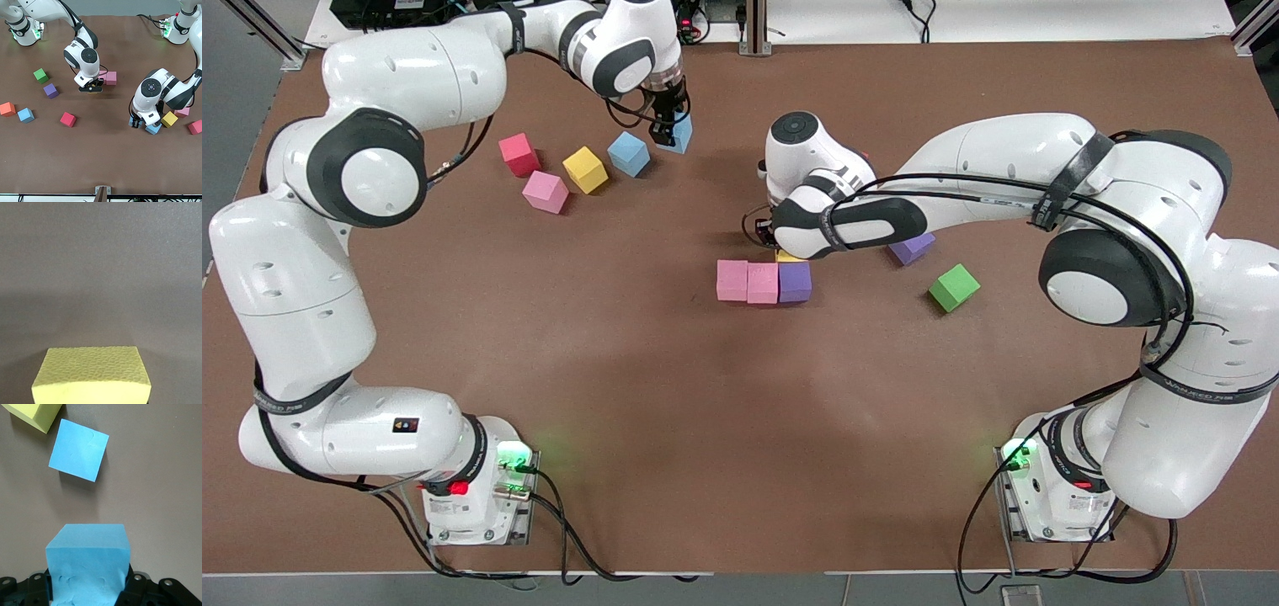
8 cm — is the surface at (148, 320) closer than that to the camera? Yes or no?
no
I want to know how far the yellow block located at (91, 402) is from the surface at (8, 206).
approx. 12.9 cm
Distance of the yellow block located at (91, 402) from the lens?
approx. 13.0 cm
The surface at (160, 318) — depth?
approx. 18.5 cm
